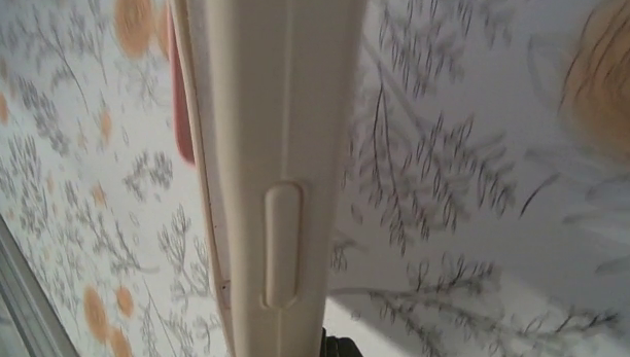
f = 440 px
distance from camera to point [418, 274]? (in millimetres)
Its depth is about 126 millimetres.
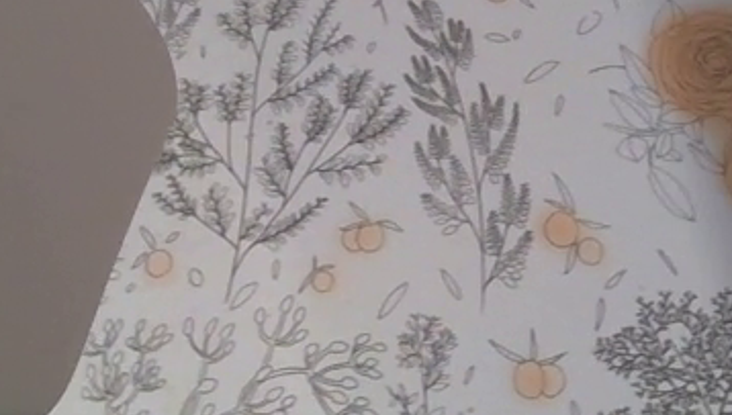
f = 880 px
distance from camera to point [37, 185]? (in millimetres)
Its depth is about 108 millimetres.
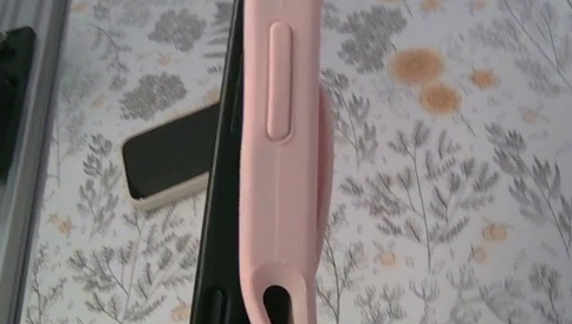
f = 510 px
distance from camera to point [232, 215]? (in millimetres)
Its depth is about 80 millimetres.
